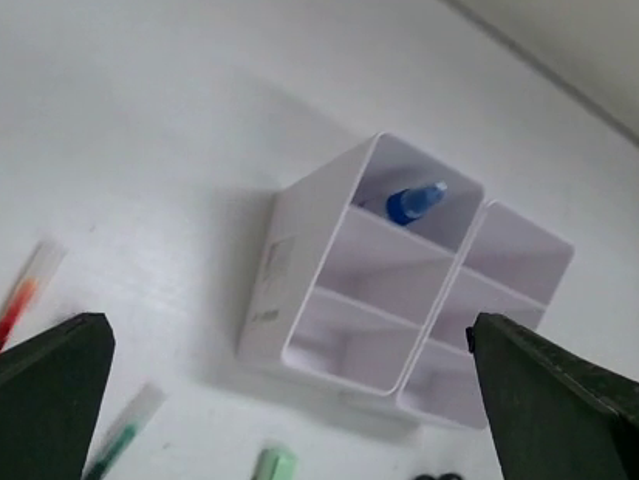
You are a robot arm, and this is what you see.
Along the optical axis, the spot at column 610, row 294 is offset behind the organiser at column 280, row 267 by 27 cm.
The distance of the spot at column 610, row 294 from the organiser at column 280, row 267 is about 46 cm.
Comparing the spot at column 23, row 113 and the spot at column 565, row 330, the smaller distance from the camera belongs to the spot at column 23, row 113.
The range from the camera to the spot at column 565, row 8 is 64 cm.
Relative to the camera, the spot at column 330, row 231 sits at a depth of 37 cm.
